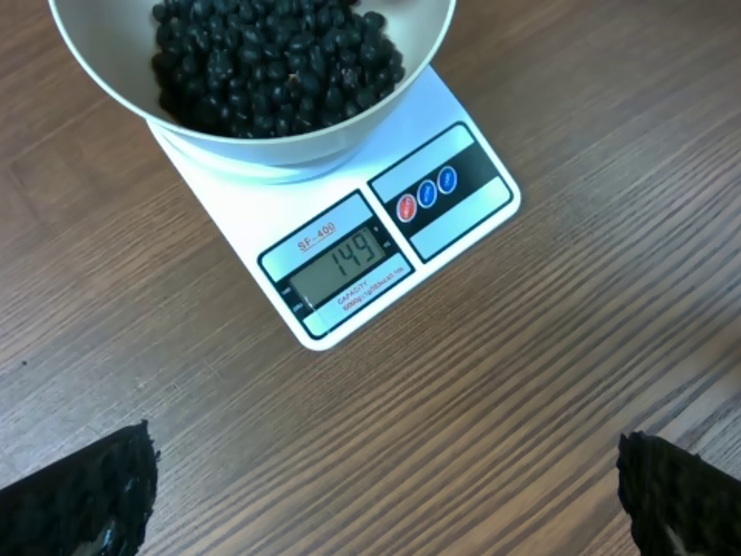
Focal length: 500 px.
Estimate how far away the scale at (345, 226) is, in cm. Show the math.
Physical span ≈ 14.9 cm
Opposite edges: (231, 244), (448, 91)
Span in pixels = √((448 − 231)² + (244 − 91)²) = 266 px
Depth = focal length × physical span / span in pixels = 500 × 14.9 / 266 = 28.0 cm
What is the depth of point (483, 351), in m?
0.290
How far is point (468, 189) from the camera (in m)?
0.285
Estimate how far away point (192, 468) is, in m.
0.267
